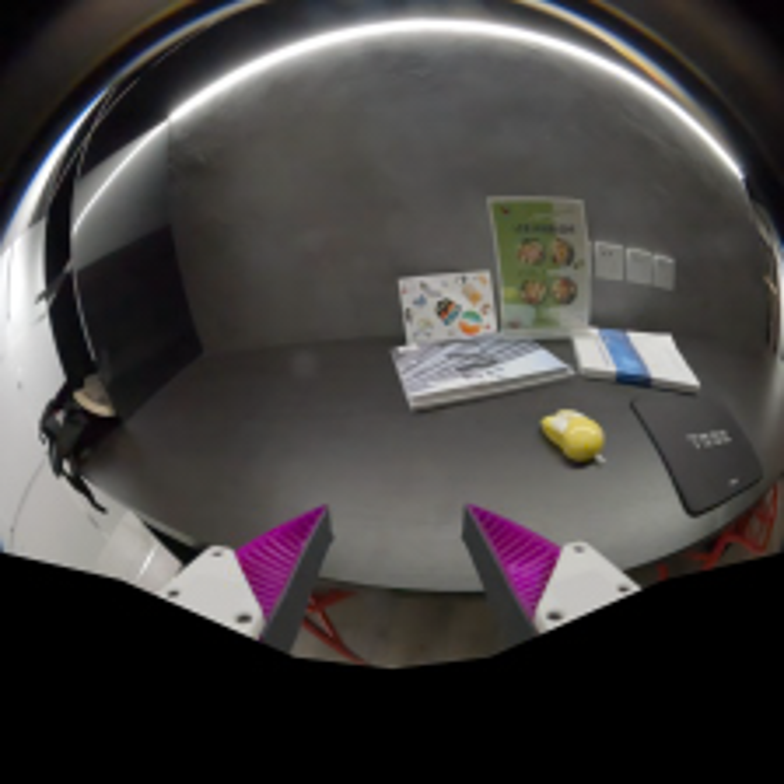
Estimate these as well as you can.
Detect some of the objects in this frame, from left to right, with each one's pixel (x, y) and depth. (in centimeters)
1. white book: [435, 376], 53.0 cm
2. white card with pictures: [449, 306], 66.1 cm
3. magazine: [540, 246], 52.5 cm
4. yellow computer mouse: [572, 432], 32.8 cm
5. white wall socket: [607, 257], 55.1 cm
6. white book: [610, 355], 49.4 cm

